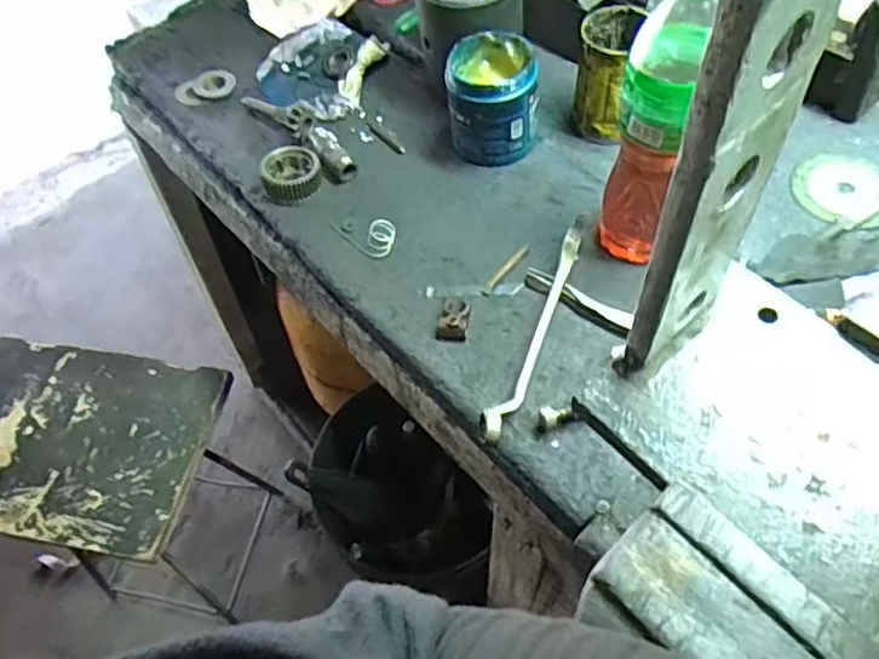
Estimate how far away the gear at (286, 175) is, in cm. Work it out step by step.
Opposite edges: (259, 173), (322, 173)
Real span across the view ≈ 6.8 cm
Span in the image = 322 - 259 = 63 px
Focal length ≈ 710 px
Depth = focal length * real span / span in the image = 710 * 6.8 / 63 = 76.6 cm
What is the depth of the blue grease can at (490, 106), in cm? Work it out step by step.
Opposite edges: (490, 30), (490, 166)
Real span across the view ≈ 14.0 cm
Span in the image = 166 - 30 = 136 px
Depth = focal length * real span / span in the image = 710 * 14.0 / 136 = 73.1 cm
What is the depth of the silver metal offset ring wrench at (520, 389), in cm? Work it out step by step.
Opposite edges: (581, 231), (484, 441)
Real span across the view ≈ 20.2 cm
Span in the image = sqrt((581 - 484)^2 + (441 - 231)^2) = 231 px
Depth = focal length * real span / span in the image = 710 * 20.2 / 231 = 62.1 cm
